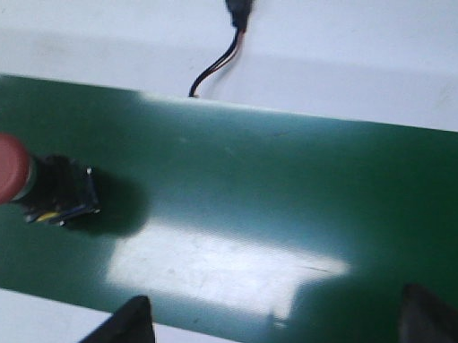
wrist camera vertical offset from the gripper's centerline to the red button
up: 2 centimetres
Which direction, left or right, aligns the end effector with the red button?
left
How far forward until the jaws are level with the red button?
9 centimetres
